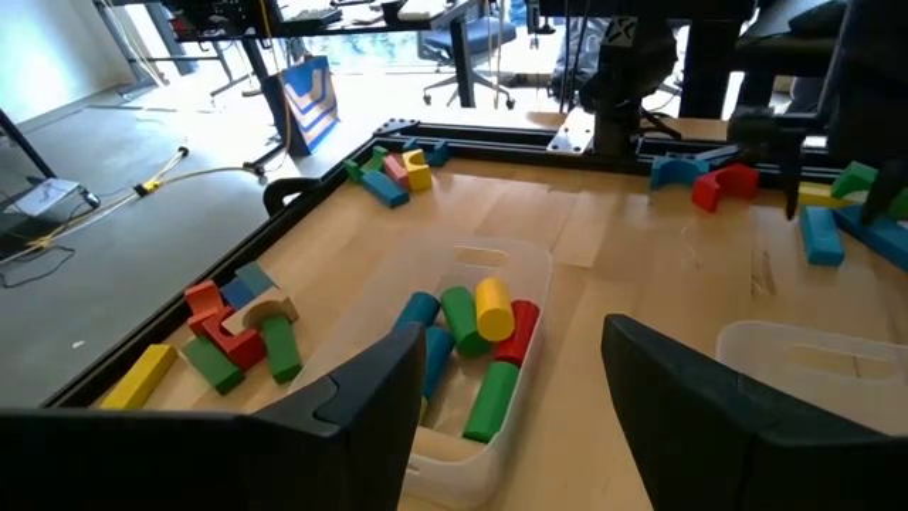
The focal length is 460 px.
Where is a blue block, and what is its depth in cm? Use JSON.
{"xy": [825, 249], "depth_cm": 41.6}
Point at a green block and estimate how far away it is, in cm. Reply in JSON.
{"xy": [209, 361], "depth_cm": 41.8}
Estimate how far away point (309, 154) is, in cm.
297.1
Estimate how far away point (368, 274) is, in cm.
50.7
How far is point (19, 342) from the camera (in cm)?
192.1
